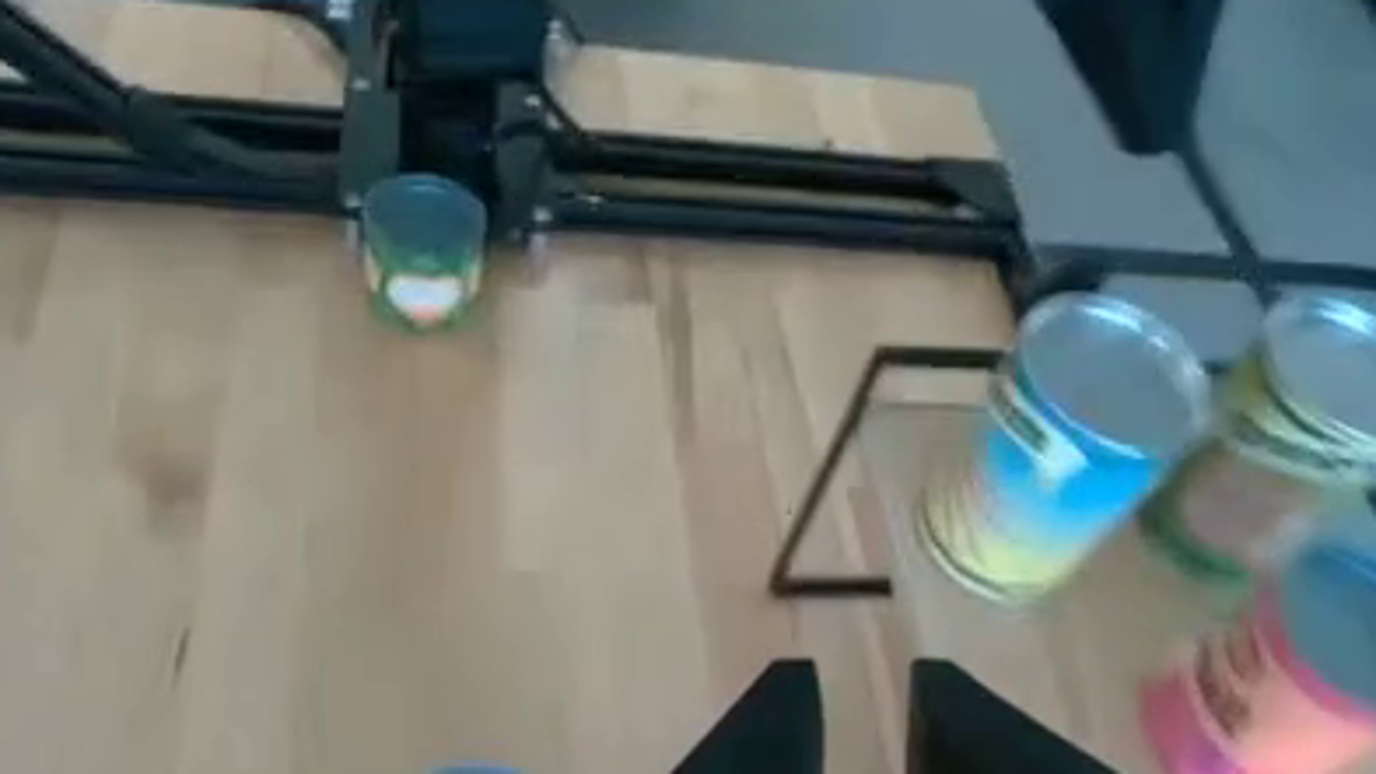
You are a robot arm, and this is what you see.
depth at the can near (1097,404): 14.4in
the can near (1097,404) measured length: 4.5in
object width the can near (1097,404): 2.3in
